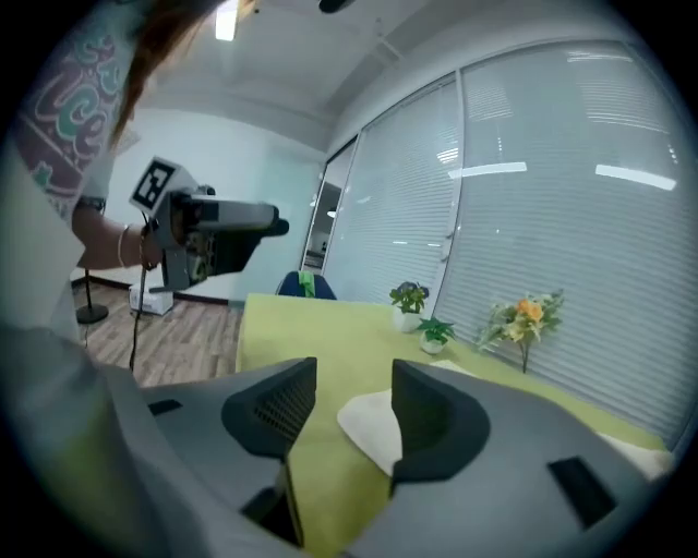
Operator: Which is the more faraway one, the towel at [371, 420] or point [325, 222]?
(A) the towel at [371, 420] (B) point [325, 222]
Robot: B
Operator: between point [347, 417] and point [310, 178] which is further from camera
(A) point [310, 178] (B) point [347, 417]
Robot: A
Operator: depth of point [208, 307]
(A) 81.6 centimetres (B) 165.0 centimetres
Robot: B
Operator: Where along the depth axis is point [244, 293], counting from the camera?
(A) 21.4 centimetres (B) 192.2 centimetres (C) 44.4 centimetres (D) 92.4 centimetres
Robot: B
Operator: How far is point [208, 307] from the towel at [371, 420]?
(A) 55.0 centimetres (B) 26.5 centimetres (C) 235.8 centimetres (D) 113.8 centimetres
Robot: C
